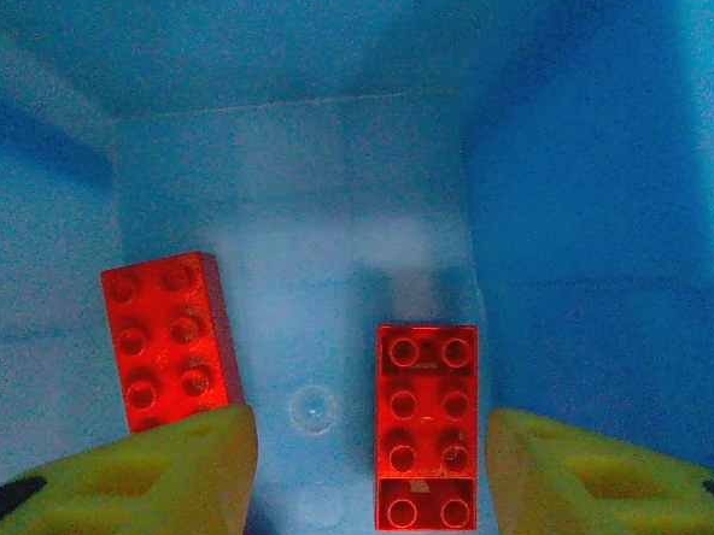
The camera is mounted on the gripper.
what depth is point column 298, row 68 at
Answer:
0.141 m
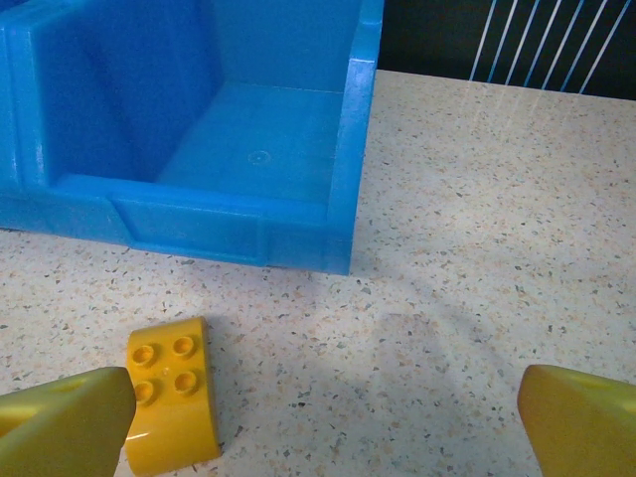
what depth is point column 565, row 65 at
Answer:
0.383 m
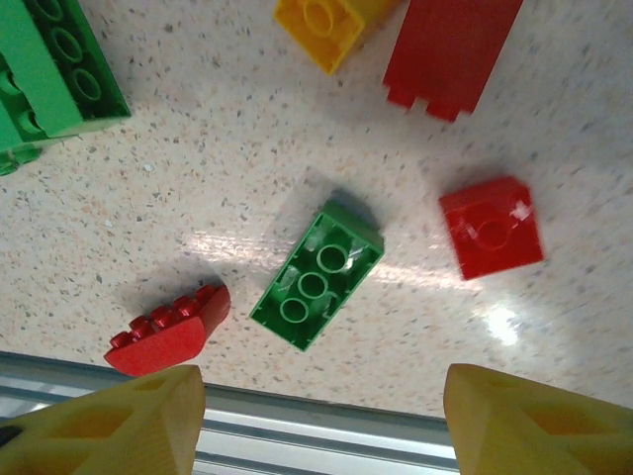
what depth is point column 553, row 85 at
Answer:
0.146 m
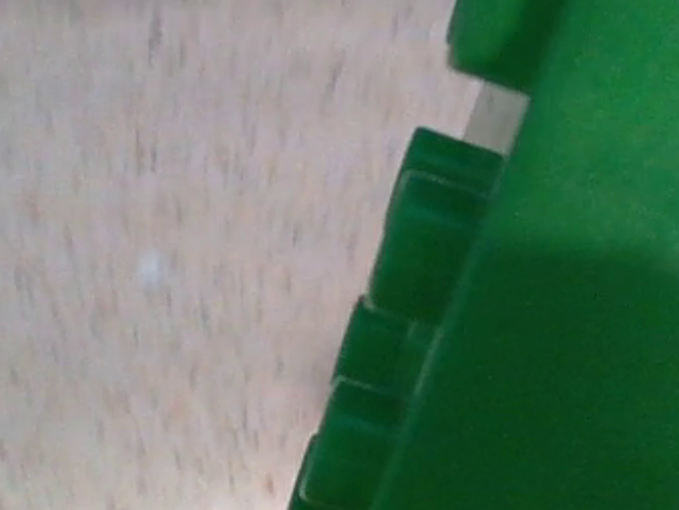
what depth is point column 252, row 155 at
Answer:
0.247 m
